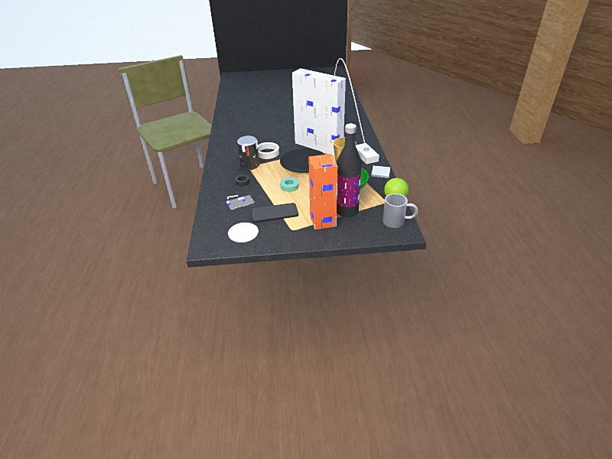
Operator: Is the bottle located at <349, 176> at less than 8.3 feet from the camera? (Y/N)
Robot: Y
Operator: Estimate how far from the lens the mug located at <396, 213> is. Roughly is fine.
Robot: That's 4 feet.
Operator: Estimate the distance that separates the point at <153, 431> and the coaster located at <242, 232>. Roughly is fine.
Robot: approx 3 feet
